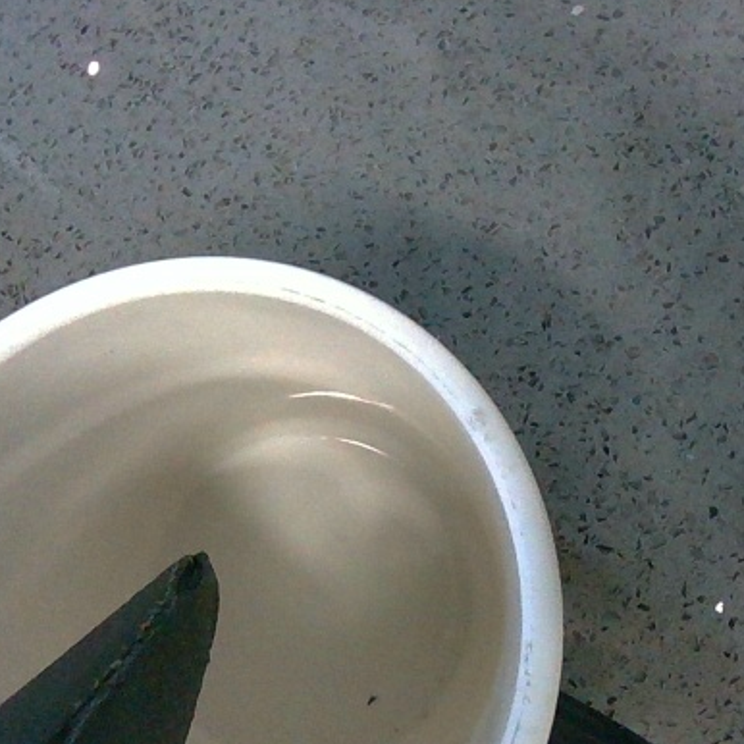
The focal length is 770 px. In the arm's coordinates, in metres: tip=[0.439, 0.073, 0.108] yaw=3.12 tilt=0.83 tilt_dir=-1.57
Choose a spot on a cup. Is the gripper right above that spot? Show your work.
Cup: pixel (120, 415)
Spot straight below the gripper: (500, 568)
Error right in the picture ≈ -0.064 m
Error up in the picture ≈ 0.028 m
Picture right, in the arm's axes = (cos(yaw), sin(yaw)) = (cos(3.12), sin(3.12)) = (-1.000, 0.022)
Picture up, in the arm's axes = (-sin(yaw), cos(yaw)) = (-0.022, -1.000)
Move = error right · picture right + error up · picture up = -0.064 · (-1.000, 0.022) + 0.028 · (-0.022, -1.000) = (0.063, -0.029) m
New position = tip + move = (0.439, 0.073) + (0.063, -0.029) = (0.502, 0.044) m
Length of the move = √(0.063² + (-0.029)²) = 0.069 m
Lined up (within 0.02 m)? 0.069 ≥ 0.02, so no
